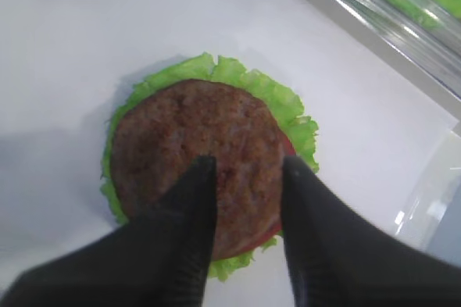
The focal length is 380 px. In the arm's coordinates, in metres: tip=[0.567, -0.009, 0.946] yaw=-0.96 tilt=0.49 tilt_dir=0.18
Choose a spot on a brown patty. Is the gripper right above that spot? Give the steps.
Brown patty: at (191, 119)
Spot straight below the gripper: (218, 166)
Error right in the picture ≈ -0.014 m
Error up in the picture ≈ 0.024 m
Picture right, in the arm's axes = (cos(yaw), sin(yaw)) = (cos(-0.96), sin(-0.96)) = (0.574, -0.819)
Picture up, in the arm's axes = (-sin(yaw), cos(yaw)) = (0.819, 0.574)
Move = error right * picture right + error up * picture up = -0.014 * (0.574, -0.819) + 0.024 * (0.819, 0.574) = (0.012, 0.025) m
New position = tip + move = (0.567, -0.009) + (0.012, 0.025) = (0.579, 0.016) m
Length of the move = sqrt(0.012^2 + 0.025^2) = 0.028 m
Lined up (within 0.02 m)? 0.028 >= 0.02, so no
